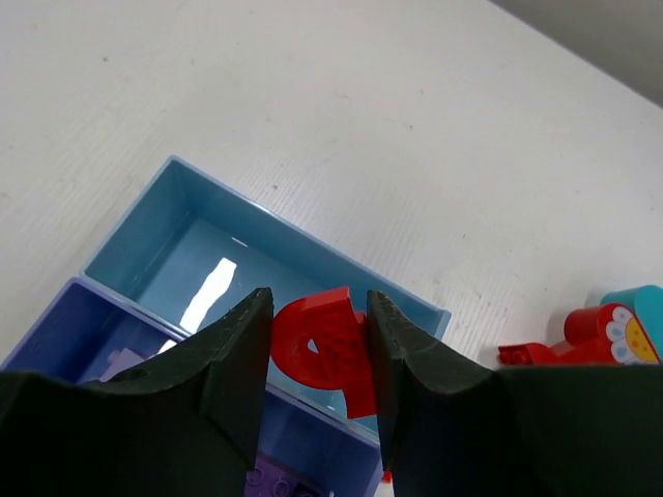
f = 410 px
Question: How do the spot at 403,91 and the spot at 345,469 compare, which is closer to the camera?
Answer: The spot at 345,469

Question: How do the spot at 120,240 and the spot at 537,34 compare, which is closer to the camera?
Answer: The spot at 120,240

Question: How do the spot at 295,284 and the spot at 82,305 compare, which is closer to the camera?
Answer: The spot at 82,305

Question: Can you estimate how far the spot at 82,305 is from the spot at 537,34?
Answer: 44.4 cm

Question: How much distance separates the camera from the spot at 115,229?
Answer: 18.8 cm

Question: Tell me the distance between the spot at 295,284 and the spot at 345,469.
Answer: 11.4 cm

